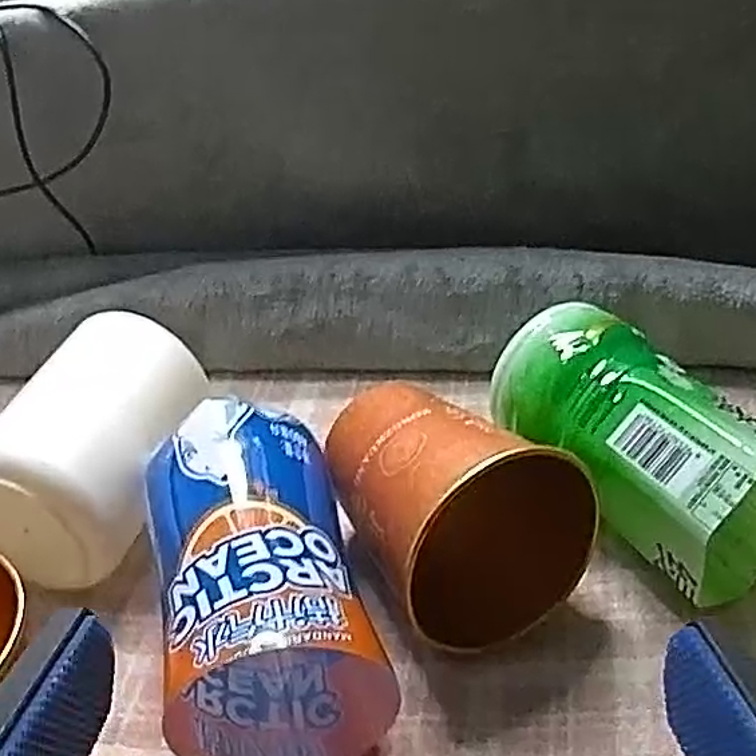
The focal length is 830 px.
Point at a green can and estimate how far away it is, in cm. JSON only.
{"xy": [660, 450], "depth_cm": 25.2}
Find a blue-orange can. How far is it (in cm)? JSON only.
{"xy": [265, 617], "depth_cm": 20.1}
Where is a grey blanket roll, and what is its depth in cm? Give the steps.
Pixel: (352, 309)
Edge pixels: (365, 251), (368, 373)
Size in pixels = sqrt((368 - 365)^2 + (373 - 251)^2) = 122 px
Actual size ≈ 5.8 cm
Distance from the camera = focal length * actual size / size in pixels = 830 * 5.8 / 122 = 39.5 cm
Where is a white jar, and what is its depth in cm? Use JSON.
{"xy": [84, 470], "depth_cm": 27.3}
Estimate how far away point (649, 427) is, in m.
0.26
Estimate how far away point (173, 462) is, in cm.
26.4
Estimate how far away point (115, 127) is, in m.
0.40
